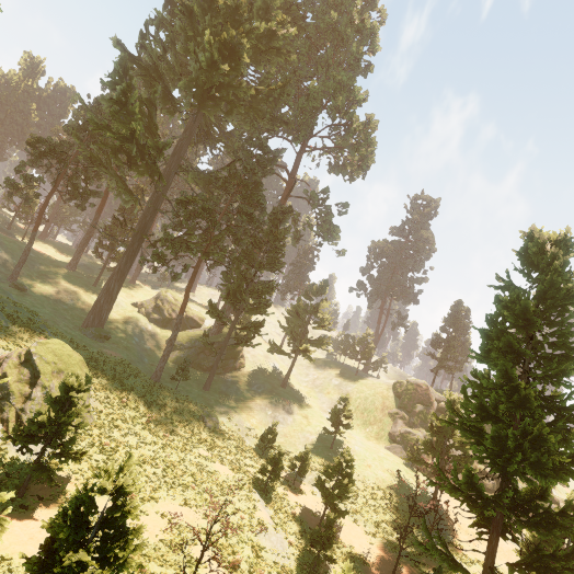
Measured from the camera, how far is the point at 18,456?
18.4 metres

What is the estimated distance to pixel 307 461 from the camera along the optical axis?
3059cm

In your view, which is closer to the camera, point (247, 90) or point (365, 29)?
point (247, 90)

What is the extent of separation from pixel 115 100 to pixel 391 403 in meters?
49.2

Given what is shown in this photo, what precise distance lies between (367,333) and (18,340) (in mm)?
49496

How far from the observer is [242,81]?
3894cm

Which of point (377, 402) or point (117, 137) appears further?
point (377, 402)

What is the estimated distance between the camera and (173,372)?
41.6 meters

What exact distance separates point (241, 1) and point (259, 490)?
47.5 meters

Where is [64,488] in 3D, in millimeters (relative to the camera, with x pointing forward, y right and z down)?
(18137, -11526, 10498)

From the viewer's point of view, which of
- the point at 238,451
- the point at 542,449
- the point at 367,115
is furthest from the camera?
the point at 367,115

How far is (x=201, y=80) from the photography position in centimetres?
3872

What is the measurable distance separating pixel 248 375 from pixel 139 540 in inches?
1290

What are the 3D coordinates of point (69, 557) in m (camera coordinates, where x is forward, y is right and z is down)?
(8.30, -5.22, 6.53)

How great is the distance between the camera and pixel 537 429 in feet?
49.3

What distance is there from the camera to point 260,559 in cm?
1914

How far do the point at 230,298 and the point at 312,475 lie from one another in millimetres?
21051

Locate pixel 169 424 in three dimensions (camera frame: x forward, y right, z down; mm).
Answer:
(29378, -9851, 11689)

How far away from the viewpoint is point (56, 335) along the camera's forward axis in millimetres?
32483

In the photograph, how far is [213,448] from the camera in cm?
2911

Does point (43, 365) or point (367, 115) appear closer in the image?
point (43, 365)

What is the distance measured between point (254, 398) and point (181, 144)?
31.8m

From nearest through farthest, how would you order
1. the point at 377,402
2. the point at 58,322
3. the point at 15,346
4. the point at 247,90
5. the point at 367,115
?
the point at 15,346
the point at 58,322
the point at 247,90
the point at 367,115
the point at 377,402
